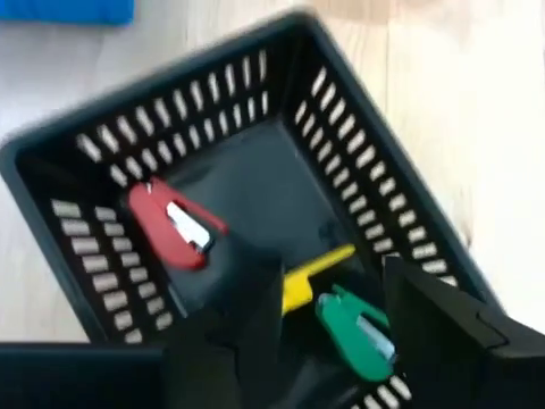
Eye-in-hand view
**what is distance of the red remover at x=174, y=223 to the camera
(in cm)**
15.7 cm

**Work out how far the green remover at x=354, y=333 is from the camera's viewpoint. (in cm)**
15.6 cm

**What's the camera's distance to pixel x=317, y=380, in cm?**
16.1 cm

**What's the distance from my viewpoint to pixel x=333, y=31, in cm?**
19.6 cm

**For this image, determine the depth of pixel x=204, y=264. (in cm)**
16.5 cm

